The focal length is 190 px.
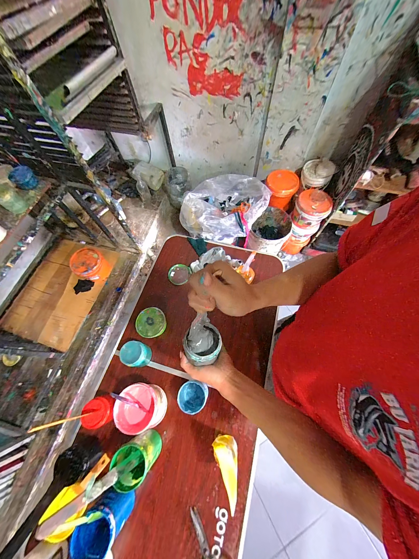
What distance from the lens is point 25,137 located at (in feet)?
2.791

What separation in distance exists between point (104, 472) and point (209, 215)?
1.303m

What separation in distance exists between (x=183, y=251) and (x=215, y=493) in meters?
0.863

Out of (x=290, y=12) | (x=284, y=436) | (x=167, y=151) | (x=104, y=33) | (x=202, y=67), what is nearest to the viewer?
(x=284, y=436)

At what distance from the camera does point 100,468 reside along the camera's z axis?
53.3 centimetres

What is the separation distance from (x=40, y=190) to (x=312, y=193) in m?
1.592

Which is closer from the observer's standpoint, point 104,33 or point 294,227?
point 104,33

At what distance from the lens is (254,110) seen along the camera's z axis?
3.820ft

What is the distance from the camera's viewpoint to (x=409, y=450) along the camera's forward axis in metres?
0.165

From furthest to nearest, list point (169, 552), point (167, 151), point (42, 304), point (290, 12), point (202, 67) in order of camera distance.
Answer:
1. point (167, 151)
2. point (42, 304)
3. point (202, 67)
4. point (290, 12)
5. point (169, 552)

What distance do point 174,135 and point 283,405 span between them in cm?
176.9

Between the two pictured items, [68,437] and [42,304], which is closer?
[68,437]

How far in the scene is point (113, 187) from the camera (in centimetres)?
172.7

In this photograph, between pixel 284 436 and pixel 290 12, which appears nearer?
pixel 284 436

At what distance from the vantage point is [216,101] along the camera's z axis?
1.195 meters

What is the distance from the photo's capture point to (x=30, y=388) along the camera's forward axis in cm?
124.5

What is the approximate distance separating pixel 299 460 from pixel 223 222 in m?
1.224

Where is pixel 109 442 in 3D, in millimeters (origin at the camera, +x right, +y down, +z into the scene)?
(-333, 542, 645)

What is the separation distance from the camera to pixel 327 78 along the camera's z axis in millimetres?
932

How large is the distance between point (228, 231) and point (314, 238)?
2.247 ft

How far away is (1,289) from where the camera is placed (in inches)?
57.70

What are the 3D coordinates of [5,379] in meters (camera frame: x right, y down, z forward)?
(-1.334, 0.653, 1.263)

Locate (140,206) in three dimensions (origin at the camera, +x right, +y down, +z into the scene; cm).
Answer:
(-62.2, -66.2, 175.2)
